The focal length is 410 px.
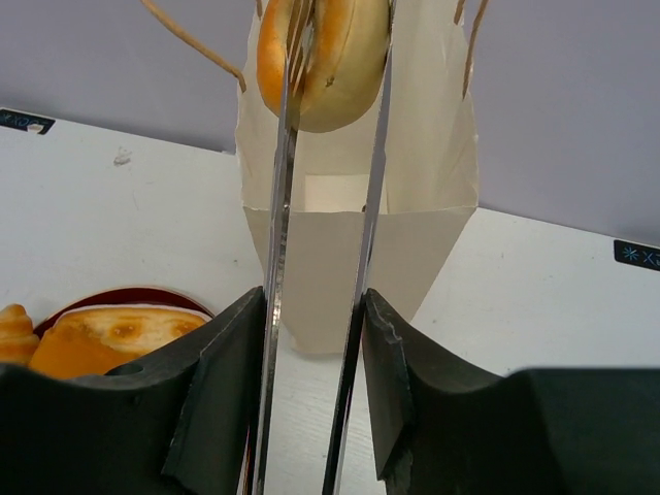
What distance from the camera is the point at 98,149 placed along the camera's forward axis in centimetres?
64.1

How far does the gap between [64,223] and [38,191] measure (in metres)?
0.082

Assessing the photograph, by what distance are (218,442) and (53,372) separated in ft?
1.361

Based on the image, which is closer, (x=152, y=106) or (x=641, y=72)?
(x=641, y=72)

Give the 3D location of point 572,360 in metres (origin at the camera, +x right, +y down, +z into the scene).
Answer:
(0.282, 0.124, 0.466)

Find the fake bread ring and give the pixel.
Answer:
[345, 72]

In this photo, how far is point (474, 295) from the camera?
1.664ft

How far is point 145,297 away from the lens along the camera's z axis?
48.8cm

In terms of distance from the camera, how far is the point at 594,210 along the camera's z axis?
514mm

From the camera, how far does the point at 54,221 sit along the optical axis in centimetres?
57.9

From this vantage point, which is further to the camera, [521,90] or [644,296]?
[644,296]

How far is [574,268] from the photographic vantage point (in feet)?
1.707

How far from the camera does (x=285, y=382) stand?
46.6 cm

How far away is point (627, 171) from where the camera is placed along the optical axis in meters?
0.451

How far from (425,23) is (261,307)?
0.326 m

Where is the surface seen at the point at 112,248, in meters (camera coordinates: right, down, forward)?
(-0.301, -0.008, 0.555)

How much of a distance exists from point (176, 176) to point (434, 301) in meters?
0.417

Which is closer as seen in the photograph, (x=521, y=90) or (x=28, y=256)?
(x=521, y=90)
